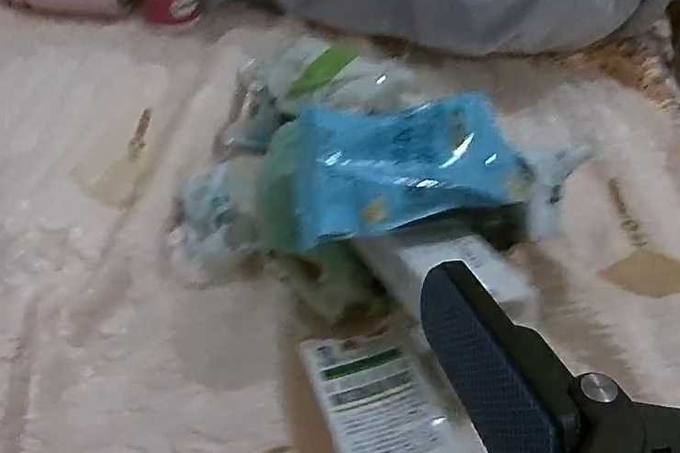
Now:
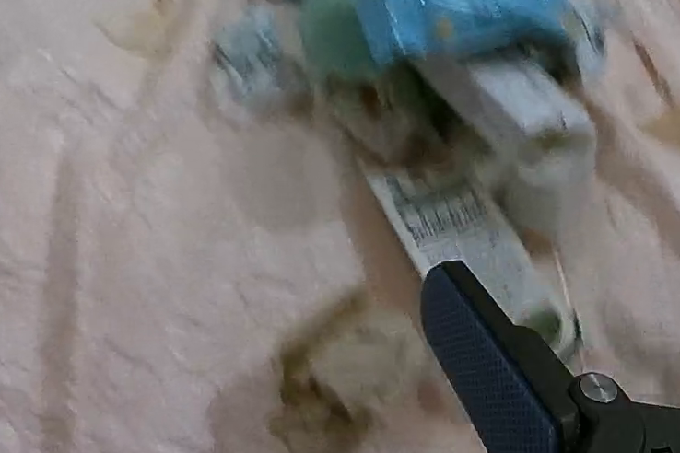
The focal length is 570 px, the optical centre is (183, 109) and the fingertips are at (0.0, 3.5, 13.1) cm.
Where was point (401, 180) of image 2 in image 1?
[332, 346]
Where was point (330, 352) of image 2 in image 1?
out of view
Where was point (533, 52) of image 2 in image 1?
[472, 219]
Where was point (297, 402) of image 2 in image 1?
out of view
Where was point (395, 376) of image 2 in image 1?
out of view
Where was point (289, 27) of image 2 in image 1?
[248, 184]
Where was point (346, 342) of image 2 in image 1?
out of view
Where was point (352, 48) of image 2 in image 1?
[285, 226]
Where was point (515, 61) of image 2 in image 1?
[450, 232]
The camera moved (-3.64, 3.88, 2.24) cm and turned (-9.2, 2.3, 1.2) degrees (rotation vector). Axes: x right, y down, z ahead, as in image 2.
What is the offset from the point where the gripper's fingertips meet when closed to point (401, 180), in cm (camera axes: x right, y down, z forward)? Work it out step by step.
In image 1: (332, 346)
Lens distortion: noticeable, but triangulation still works here
Without the rotation = (332, 346) rotated by (9.2, -2.3, -1.2) degrees = (305, 240)
Disparity in x = 305 - 401 = -96 px
Pixels from centre = 305 - 183 = 122 px
Depth = (focal length * move right - pixels from centre * move ahead) / disparity = (570 * (-3.64) - 122 * 2.24) / (-96) = (-2074.8 - 273.28) / (-96) = -2348.08 / (-96) = 24.5 cm
Right of the camera ≈ 9.9 cm
Down from the camera ≈ 3.2 cm
From the fingertips = (right, down, depth) - fingertips = (9.9, 3.2, 24.5) - (0.0, 3.5, 13.1) = (9.9, -0.3, 11.4) cm
Between the fingers? no
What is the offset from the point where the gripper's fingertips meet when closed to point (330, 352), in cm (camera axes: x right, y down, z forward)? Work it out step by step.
In image 1: out of view, so can't triangulate
Depth ≈ 16.7 cm
Right of the camera ≈ 4.8 cm
Down from the camera ≈ 7.8 cm
From the fingertips = (right, down, depth) - fingertips = (4.8, 7.8, 16.7) - (0.0, 3.5, 13.1) = (4.8, 4.3, 3.6) cm
Between the fingers? no
